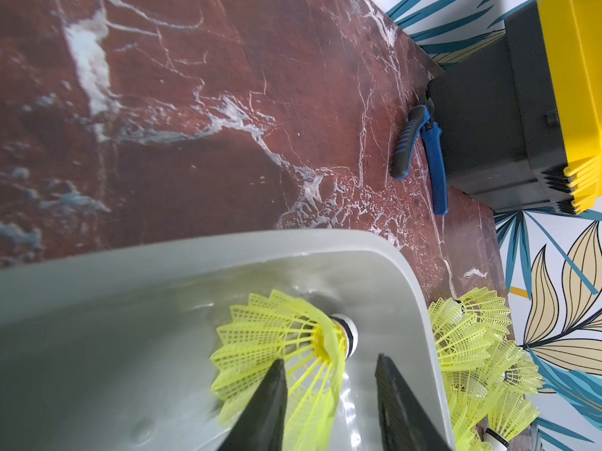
fingertip-to-neon yellow shuttlecock near <464, 340> distance - 177 mm.
